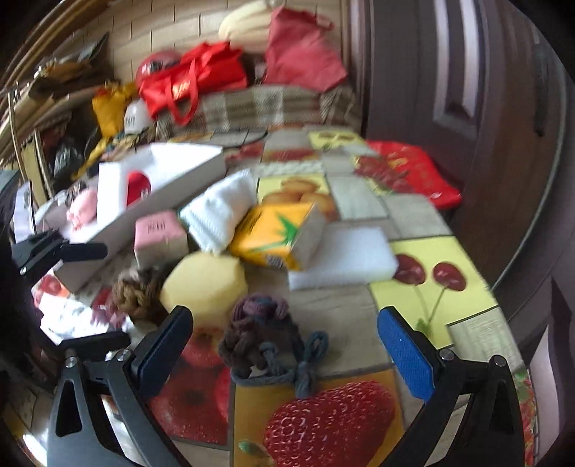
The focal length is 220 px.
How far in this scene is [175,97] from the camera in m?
0.564

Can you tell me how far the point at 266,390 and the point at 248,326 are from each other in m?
0.044

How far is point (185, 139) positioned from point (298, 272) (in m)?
0.609

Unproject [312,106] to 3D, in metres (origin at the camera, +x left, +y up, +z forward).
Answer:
(-0.087, 0.426, 0.594)

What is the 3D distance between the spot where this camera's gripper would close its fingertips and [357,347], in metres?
0.058

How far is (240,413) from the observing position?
0.101m

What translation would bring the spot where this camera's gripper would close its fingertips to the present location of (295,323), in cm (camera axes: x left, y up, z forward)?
(-0.6, -2.0, 2.0)

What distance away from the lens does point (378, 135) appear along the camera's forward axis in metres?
0.650

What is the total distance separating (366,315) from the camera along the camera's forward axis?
0.149m

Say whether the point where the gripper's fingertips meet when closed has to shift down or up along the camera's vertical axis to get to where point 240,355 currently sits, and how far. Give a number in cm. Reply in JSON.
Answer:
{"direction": "down", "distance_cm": 2.7}

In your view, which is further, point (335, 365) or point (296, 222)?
point (296, 222)

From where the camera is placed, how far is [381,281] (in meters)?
0.170

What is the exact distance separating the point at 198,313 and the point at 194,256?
2.22 inches

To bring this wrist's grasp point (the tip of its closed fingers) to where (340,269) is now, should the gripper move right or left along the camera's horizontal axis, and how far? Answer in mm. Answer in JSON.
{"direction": "right", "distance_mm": 41}

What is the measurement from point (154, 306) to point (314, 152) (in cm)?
36.7

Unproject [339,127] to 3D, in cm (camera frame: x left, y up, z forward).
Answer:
(-15.2, 32.4, 55.1)

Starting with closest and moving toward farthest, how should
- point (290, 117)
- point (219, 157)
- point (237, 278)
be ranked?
point (237, 278) → point (219, 157) → point (290, 117)

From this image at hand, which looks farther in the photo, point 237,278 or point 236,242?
point 236,242

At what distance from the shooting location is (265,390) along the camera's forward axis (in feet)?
0.371

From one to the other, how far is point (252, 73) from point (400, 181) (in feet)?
2.477

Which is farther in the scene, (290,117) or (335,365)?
(290,117)

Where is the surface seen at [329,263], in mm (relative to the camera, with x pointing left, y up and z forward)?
(-34, -15, 168)

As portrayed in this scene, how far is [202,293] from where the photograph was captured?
138 millimetres

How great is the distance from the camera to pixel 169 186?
0.819ft

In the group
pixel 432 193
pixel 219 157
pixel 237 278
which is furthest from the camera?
pixel 432 193

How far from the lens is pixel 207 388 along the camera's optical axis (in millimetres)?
112

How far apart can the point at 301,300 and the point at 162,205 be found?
211 mm
